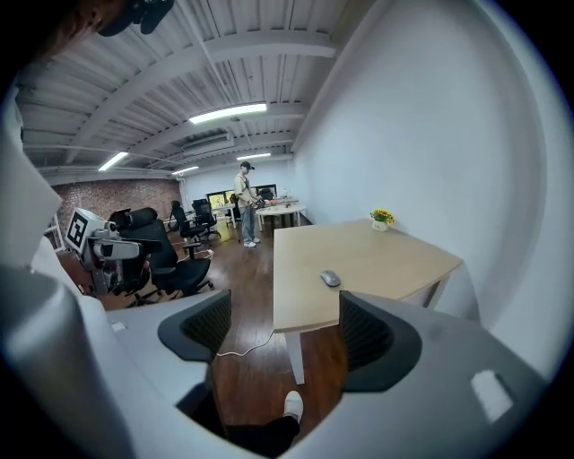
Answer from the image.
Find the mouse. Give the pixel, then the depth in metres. 330,280, 0.50 m
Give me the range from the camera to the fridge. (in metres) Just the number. Not in the image
